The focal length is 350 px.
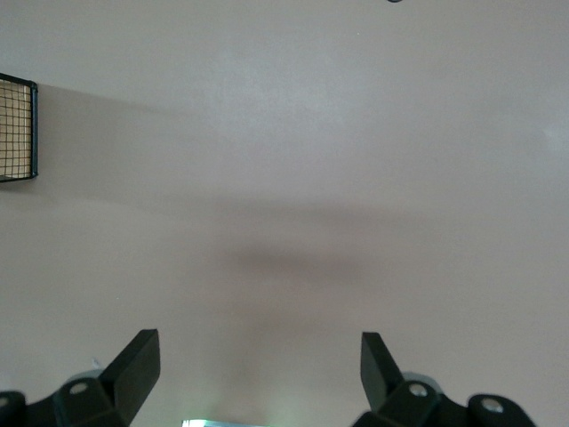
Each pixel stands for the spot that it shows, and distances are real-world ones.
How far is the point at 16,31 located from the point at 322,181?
1.769 feet

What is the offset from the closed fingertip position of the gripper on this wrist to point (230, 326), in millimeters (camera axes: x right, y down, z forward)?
(-94, 147, 475)

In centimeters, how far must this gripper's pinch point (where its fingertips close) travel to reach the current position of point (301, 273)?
45.8

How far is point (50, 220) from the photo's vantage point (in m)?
0.601

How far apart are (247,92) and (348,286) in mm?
378

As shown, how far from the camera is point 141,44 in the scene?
54.1 cm

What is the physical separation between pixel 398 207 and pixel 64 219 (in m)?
0.584

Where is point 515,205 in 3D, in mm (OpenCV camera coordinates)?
(395, -15, 591)

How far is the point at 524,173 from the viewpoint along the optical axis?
57.9 centimetres

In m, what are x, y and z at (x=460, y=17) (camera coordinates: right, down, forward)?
(0.271, -0.308, 0.530)

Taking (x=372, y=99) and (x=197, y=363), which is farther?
(x=197, y=363)

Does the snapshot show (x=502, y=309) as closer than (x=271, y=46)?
No

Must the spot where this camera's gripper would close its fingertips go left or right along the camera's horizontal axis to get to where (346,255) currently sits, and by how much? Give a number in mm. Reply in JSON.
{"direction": "right", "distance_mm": 116}

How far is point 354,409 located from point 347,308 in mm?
220

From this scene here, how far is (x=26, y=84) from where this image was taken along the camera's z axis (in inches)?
21.08

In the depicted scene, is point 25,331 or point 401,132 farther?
point 25,331

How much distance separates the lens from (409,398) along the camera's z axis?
101mm

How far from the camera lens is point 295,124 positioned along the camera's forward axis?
1.852ft

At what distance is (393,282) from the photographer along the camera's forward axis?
0.620 meters

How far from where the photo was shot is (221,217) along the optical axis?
23.51 inches

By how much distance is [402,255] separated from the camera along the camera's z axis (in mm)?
610

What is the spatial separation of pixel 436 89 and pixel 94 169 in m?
0.584

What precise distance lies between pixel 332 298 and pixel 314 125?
0.307 metres

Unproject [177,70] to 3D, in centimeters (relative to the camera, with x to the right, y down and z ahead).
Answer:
(-17.5, -23.1, 54.8)

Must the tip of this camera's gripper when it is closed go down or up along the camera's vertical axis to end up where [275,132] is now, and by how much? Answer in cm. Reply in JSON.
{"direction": "up", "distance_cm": 19.4}
